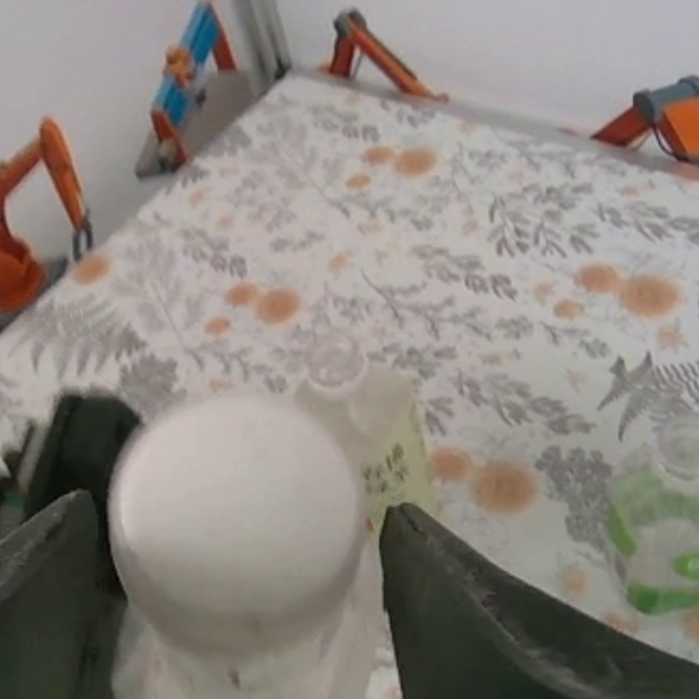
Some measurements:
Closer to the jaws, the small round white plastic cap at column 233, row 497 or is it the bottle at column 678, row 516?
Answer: The small round white plastic cap
